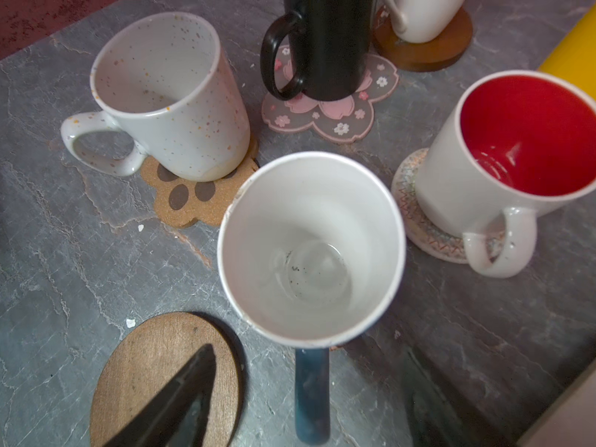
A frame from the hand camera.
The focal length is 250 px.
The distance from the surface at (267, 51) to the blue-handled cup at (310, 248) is 16 cm.
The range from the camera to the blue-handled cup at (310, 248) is 21 cm.
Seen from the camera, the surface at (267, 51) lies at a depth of 20 cm.
